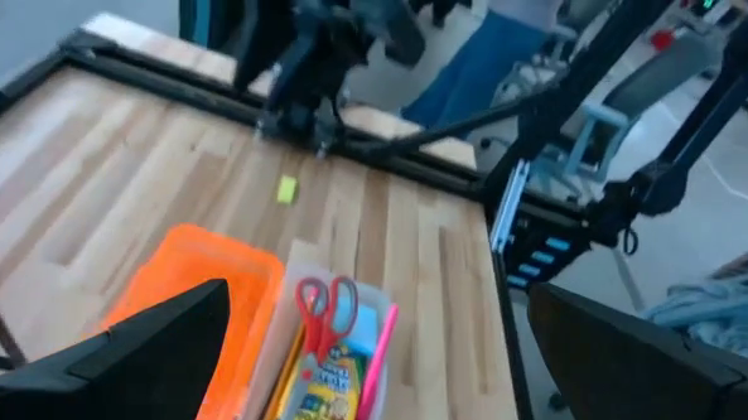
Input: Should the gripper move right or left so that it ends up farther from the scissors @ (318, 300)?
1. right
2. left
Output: 1. right
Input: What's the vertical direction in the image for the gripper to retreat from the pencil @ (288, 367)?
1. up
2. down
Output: 1. up
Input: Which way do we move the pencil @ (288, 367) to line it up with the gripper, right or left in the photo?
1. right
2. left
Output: 1. right
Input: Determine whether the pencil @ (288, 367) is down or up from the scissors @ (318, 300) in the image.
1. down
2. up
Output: 1. down
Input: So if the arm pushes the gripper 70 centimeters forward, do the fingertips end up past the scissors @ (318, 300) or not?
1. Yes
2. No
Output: 1. Yes
